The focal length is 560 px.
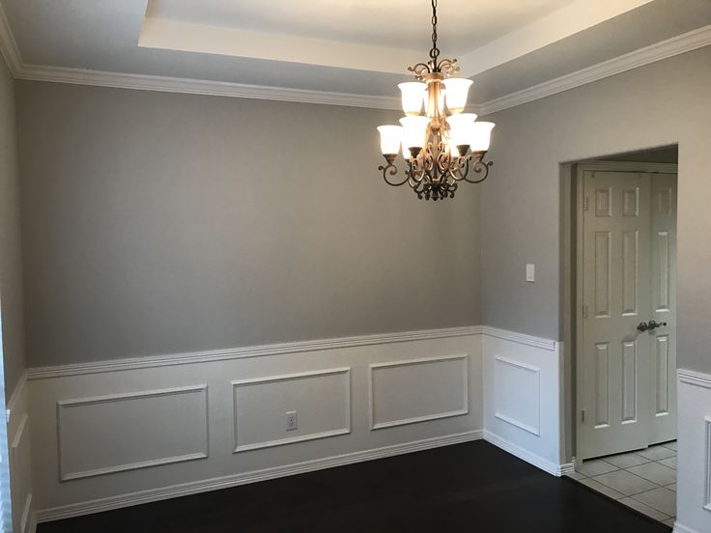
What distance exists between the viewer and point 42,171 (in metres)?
3.13

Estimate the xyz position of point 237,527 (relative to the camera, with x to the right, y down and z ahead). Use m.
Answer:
(-0.66, 1.46, 3.10)

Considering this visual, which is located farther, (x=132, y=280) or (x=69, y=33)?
(x=132, y=280)

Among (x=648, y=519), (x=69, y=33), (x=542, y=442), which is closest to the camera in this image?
(x=69, y=33)

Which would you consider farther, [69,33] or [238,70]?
[238,70]

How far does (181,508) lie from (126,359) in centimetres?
95

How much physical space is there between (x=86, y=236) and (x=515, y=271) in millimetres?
2813

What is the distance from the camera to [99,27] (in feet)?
8.41

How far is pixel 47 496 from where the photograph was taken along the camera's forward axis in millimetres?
3166

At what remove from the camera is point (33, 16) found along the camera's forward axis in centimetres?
242

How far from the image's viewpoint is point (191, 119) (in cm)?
343

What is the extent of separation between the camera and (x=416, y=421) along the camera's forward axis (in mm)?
4137

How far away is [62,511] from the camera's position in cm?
320

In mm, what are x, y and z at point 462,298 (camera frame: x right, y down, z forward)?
(818, 248, 4266)

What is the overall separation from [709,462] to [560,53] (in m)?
2.22

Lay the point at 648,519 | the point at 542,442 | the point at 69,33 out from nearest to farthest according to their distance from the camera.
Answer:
the point at 69,33 < the point at 648,519 < the point at 542,442

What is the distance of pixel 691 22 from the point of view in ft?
8.35

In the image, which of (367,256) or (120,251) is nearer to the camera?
(120,251)

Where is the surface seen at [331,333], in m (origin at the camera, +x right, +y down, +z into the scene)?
(-0.16, 0.47, 3.86)

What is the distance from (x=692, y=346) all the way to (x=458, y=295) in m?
1.72

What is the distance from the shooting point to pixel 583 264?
377 cm

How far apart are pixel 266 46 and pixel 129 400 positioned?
7.27ft

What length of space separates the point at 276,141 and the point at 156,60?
89 cm
